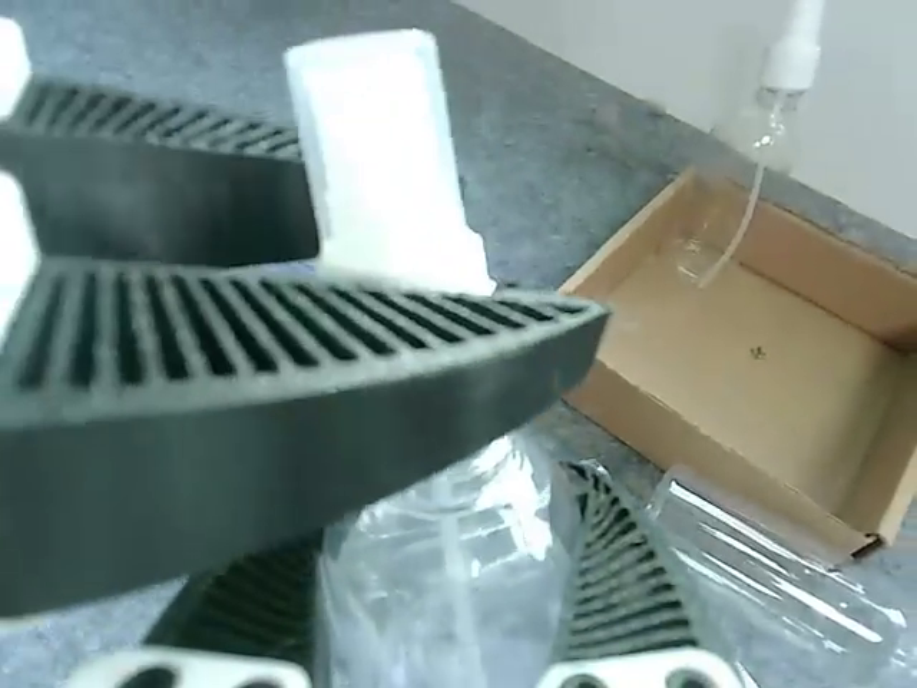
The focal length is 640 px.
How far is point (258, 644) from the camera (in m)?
0.079
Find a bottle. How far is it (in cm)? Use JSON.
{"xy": [760, 132], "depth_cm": 29.6}
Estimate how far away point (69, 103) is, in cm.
8.8
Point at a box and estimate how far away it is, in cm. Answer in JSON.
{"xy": [768, 379], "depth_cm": 31.7}
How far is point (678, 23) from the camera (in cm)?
43.3
